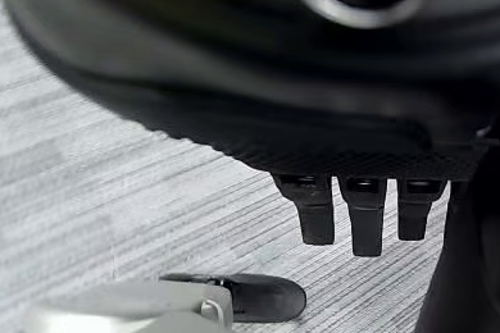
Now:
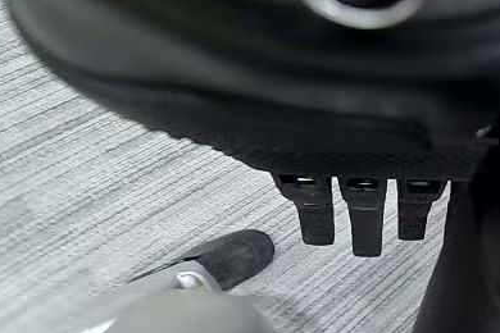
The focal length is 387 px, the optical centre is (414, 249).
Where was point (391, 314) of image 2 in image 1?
[389, 301]
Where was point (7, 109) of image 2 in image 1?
hidden
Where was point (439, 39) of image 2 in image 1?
on the gripper
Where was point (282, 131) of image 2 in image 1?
on the gripper
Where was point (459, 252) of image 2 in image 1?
on the gripper
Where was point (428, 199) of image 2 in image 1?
on the gripper
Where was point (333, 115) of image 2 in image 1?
on the gripper
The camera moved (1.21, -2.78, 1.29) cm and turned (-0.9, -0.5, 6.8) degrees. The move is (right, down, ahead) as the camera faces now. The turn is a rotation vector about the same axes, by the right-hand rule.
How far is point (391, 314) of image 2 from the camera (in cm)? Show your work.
Match in image 1: (389, 301)
Lens distortion: small
Corrected for the turn = (389, 301) rotated by (0.9, 0.5, -6.8) degrees = (398, 297)
Shift in y = 297 - 314 = -17 px
Pixels from centre = 297 - 249 = 48 px
Depth = (focal length * move down - pixels from centre * move ahead) / shift = (387 * (-2.78) - 48 * 1.29) / (-17) = (-1075.86 - 61.92) / (-17) = -1137.78 / (-17) = 66.9 cm
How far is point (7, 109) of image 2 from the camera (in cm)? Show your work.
Match in image 1: hidden, so can't triangulate
Depth by eye ~ 48.9 cm
